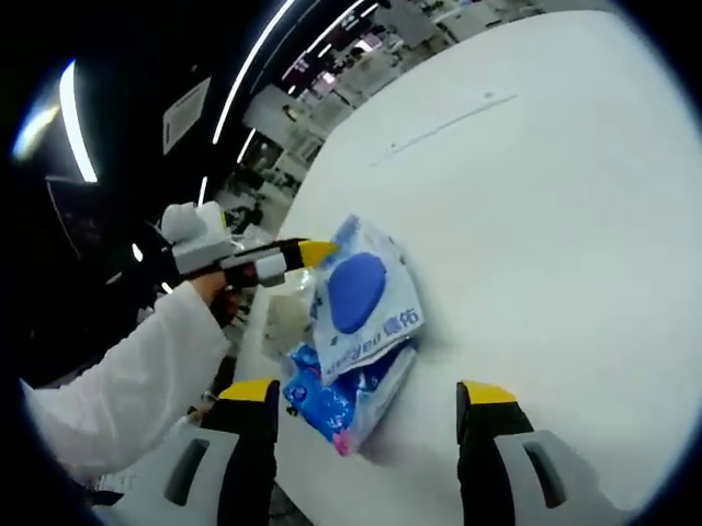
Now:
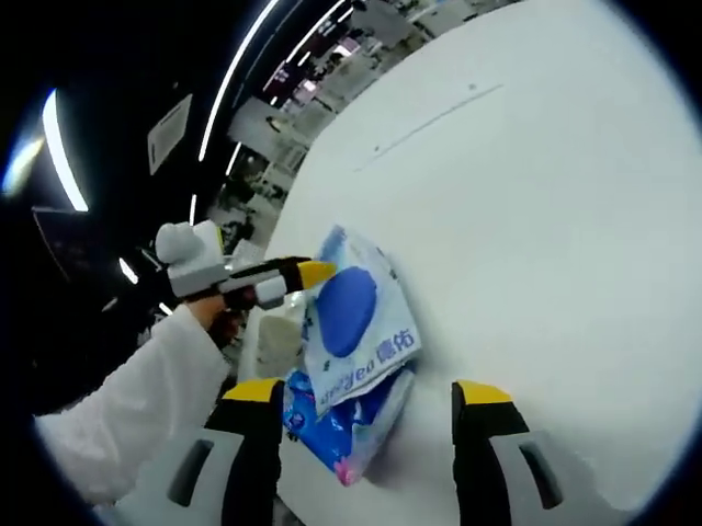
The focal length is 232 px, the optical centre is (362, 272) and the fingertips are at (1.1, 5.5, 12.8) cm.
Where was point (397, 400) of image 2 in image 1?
[398, 376]
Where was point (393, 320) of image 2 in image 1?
[400, 300]
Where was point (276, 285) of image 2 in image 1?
[276, 262]
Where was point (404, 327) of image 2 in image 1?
[410, 306]
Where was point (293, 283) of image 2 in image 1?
[293, 260]
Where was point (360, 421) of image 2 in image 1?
[364, 388]
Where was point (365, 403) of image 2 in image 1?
[369, 375]
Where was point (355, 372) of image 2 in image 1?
[363, 344]
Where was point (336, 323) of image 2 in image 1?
[345, 302]
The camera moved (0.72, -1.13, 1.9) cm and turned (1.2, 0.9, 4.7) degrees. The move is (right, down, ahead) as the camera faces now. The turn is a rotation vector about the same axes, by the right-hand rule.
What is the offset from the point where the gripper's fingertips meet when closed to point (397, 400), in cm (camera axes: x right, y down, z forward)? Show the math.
In image 1: (398, 376)
Lens distortion: too large to triangulate
Depth ≈ 14.1 cm
Right of the camera ≈ 2.4 cm
Down from the camera ≈ 8.8 cm
From the fingertips = (right, down, depth) − fingertips = (2.4, 8.8, 14.1) − (1.1, 5.5, 12.8) = (1.3, 3.3, 1.3) cm
If I closed now, would that point be between the fingertips? no
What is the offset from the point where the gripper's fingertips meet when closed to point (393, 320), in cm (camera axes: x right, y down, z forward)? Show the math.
In image 1: (400, 300)
Lens distortion: small
With the camera's turn undone = (400, 300) rotated by (-1.2, -0.9, -4.7) degrees = (399, 302)
Shift in y = 302 − 320 = -18 px
Pixels from centre = 302 − 272 = 30 px
Depth = (focal length × move down − pixels from centre × move ahead) / shift = (232 × (-1.13) − 30 × 1.9) / (-18) = (-262.16 − 57) / (-18) = -319.16 / (-18) = 17.7 cm
Right of the camera = (x − centre x) × depth / focal length = (393 − 362) × 17.7 / 232 = 2.4 cm
Down from the camera = (y − centre y) × depth / focal length = (320 − 272) × 17.7 / 232 = 3.7 cm
From the fingertips = (right, down, depth) − fingertips = (2.4, 3.7, 17.7) − (1.1, 5.5, 12.8) = (1.3, -1.8, 4.9) cm
If I closed now, would that point be between the fingertips? no
